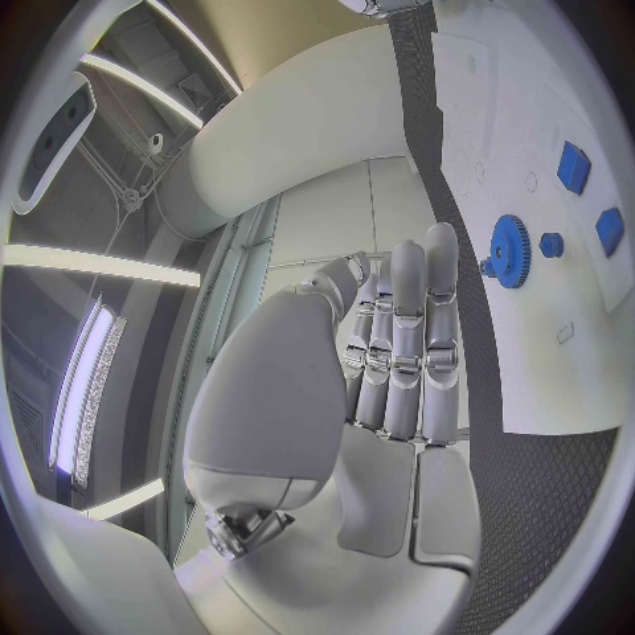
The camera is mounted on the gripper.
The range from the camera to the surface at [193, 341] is one hundred forty-two centimetres.
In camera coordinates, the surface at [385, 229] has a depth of one hundred ten centimetres.
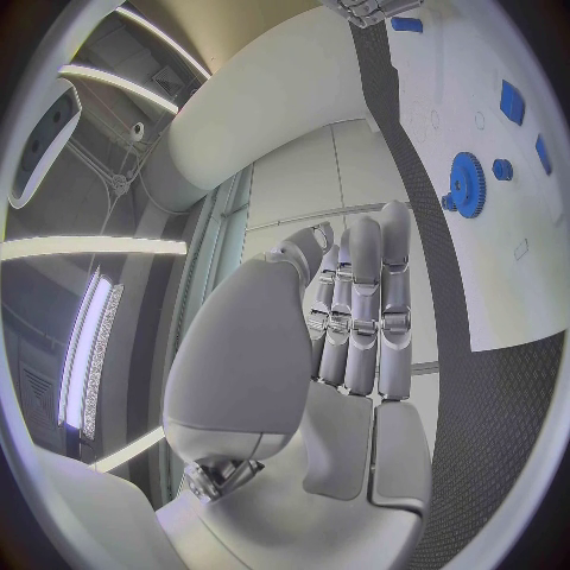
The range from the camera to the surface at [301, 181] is one hundred twenty-three centimetres.
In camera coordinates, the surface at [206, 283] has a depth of one hundred seventy-five centimetres.
